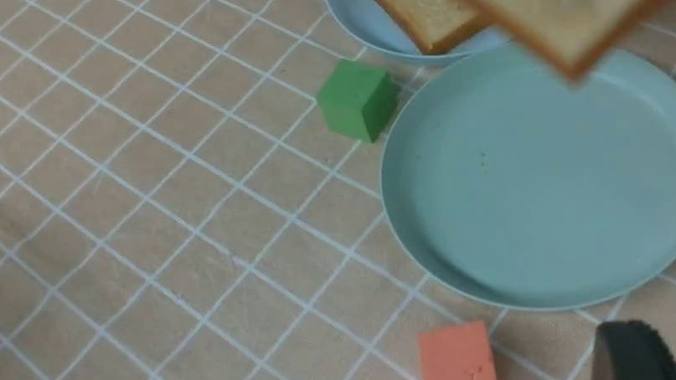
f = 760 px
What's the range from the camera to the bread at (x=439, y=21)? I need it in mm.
513 mm.
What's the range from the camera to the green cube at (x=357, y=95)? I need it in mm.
473 mm.
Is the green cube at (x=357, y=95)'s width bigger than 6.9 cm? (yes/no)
No.
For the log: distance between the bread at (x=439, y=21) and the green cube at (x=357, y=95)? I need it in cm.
8.6 cm.
